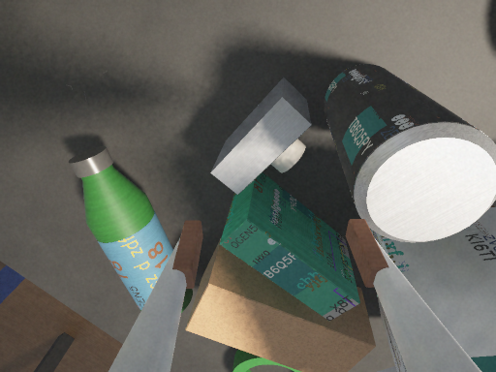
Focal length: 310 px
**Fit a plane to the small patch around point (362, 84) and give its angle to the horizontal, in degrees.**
90°

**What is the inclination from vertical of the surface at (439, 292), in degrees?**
0°

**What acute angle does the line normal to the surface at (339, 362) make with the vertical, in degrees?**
0°

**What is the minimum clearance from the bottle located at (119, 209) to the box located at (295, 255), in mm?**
73 millimetres

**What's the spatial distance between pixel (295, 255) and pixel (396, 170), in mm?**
116 millimetres

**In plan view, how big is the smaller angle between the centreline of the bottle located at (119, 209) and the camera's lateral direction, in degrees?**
75°

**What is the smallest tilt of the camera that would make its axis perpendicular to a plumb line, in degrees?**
59°

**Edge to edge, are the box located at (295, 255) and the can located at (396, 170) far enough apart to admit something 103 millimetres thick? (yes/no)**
no

